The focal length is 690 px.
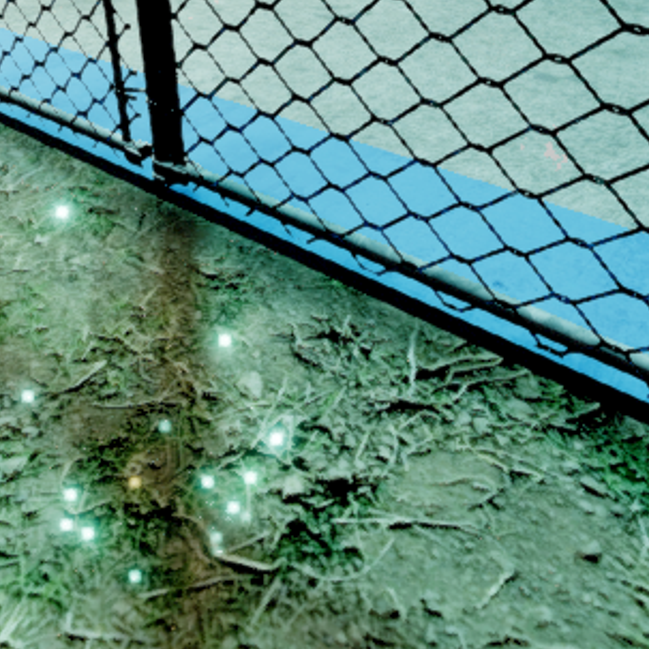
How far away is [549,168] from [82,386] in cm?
124

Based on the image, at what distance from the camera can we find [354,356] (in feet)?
4.20

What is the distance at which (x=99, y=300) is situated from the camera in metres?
1.38

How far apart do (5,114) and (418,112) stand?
127 centimetres

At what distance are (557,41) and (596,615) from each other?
86.2 inches

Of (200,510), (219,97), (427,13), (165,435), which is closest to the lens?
(200,510)

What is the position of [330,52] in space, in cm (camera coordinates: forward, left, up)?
(242, -2, 102)

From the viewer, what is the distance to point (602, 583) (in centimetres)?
99

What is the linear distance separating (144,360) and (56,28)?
6.76ft

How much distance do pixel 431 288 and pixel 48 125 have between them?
4.23 ft

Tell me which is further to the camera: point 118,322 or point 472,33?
point 472,33

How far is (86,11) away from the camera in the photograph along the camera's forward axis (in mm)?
2835

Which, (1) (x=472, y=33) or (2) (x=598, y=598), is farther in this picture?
(1) (x=472, y=33)

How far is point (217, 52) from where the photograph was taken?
7.92ft

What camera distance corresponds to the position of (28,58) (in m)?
2.35

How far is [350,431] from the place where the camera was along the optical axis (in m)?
1.15

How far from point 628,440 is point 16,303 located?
113 cm

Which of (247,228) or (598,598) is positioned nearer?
(598,598)

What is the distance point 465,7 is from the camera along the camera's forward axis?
2891mm

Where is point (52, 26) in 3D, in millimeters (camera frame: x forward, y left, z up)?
(2659, 1163, 1267)

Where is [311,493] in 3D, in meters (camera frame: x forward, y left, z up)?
(1.07, 0.02, -0.23)

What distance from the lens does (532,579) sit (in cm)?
99

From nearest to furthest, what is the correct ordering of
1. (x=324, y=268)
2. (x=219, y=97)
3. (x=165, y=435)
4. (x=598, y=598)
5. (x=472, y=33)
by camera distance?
(x=598, y=598) < (x=165, y=435) < (x=324, y=268) < (x=219, y=97) < (x=472, y=33)
